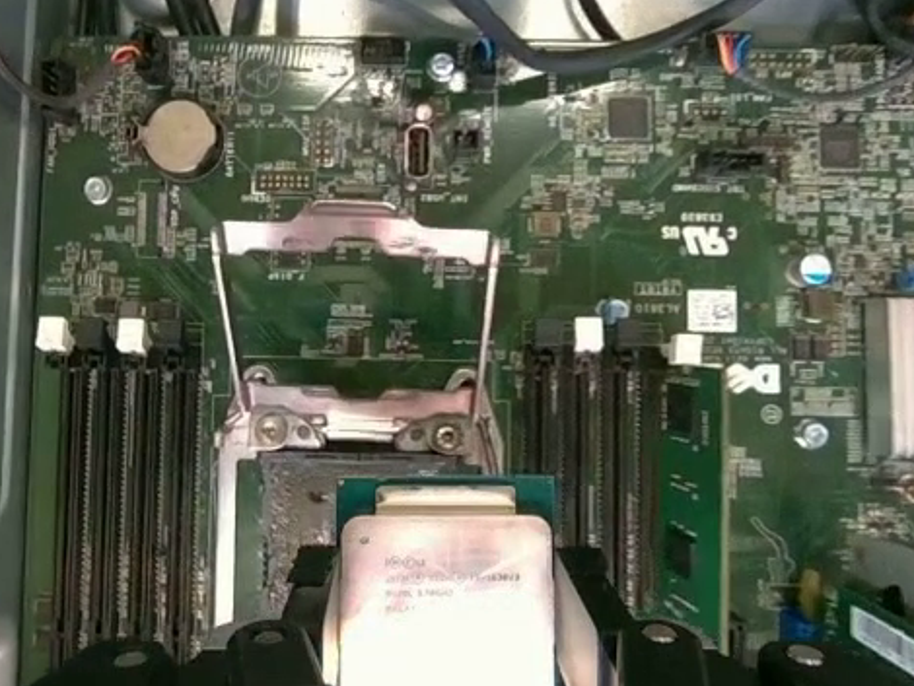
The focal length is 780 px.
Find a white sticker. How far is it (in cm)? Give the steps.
Position in the image: (710, 308)
Opposite edges: (687, 311), (736, 311)
Apparent span = 736 - 687 = 49 px
Actual span ≈ 1.3 cm
Depth = focal length × actual span / apparent span = 780 × 1.3 / 49 = 20.7 cm
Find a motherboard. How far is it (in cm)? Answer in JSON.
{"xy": [660, 286], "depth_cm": 20.9}
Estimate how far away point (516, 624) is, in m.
0.153
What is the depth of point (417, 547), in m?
0.156
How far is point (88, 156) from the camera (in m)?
0.214
